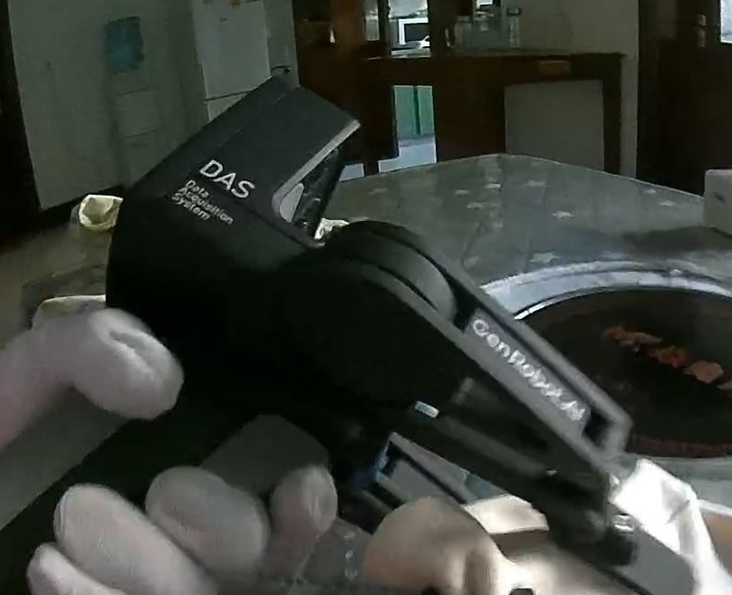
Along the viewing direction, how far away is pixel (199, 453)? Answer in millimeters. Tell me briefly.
The distance from the camera to pixel (199, 453) is 158 mm.

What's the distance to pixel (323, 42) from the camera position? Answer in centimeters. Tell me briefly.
Seen from the camera, pixel (323, 42) lies at a depth of 464.9 cm.

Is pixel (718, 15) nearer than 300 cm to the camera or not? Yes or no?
Yes.

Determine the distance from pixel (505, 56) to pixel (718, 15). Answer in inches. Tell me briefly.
As the crow flies, pixel (505, 56) to pixel (718, 15) is 35.3 in.

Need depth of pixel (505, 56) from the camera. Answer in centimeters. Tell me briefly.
Pixel (505, 56) lies at roughly 263.9 cm from the camera.

